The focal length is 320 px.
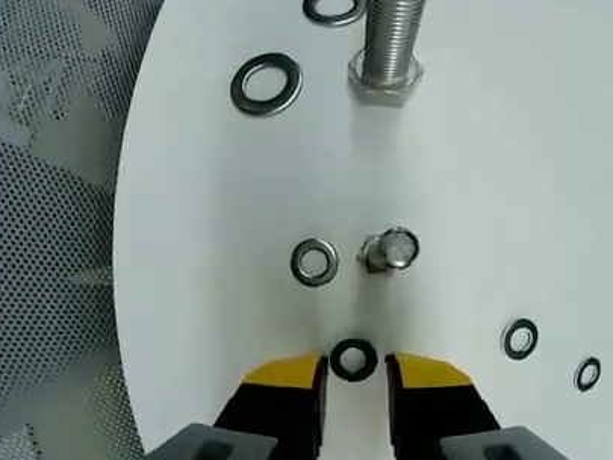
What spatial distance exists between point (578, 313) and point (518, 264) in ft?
0.157

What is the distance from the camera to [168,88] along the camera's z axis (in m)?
0.155

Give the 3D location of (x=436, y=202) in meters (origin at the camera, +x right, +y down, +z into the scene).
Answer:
(0.055, -0.012, 0.127)

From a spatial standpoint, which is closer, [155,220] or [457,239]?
[457,239]

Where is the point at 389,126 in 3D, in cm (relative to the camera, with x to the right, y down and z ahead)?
(3.7, -4.6, 13.4)

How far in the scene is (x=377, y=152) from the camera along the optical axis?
0.437ft

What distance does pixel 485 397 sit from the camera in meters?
0.114

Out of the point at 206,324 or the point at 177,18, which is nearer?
the point at 206,324

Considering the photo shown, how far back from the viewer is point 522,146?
0.403ft

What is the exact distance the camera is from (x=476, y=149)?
12.6 centimetres

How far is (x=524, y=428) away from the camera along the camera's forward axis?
0.051m

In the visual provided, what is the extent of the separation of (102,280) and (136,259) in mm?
54

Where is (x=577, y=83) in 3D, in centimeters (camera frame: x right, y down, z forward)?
(15.4, -8.4, 12.0)

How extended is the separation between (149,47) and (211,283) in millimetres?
154

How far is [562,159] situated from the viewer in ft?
0.390

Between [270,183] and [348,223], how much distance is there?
3.8cm

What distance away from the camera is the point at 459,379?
82mm

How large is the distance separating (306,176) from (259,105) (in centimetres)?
4.3

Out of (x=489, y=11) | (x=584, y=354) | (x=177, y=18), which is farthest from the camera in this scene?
(x=177, y=18)

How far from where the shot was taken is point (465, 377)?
0.268ft

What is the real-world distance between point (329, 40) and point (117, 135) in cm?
14.8

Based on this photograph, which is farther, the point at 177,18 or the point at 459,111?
the point at 177,18

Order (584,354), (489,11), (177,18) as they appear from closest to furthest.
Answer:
(584,354) < (489,11) < (177,18)
